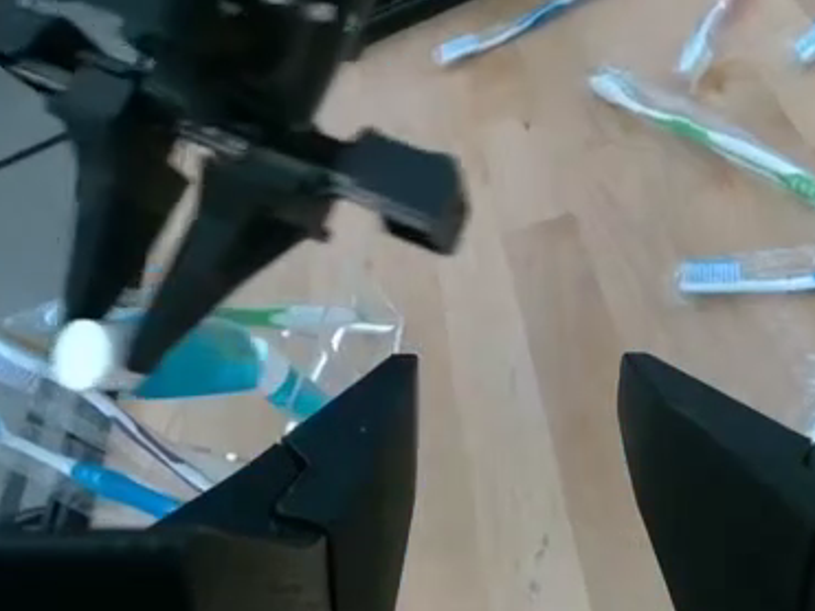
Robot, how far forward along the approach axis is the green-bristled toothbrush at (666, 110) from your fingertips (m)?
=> 0.367 meters.
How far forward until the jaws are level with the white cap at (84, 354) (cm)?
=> 9.9 centimeters.
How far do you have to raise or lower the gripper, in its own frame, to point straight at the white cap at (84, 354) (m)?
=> Down 0.049 meters.
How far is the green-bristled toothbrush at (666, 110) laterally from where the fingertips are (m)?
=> Right 0.129 meters.
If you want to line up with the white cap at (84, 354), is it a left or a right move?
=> Left.
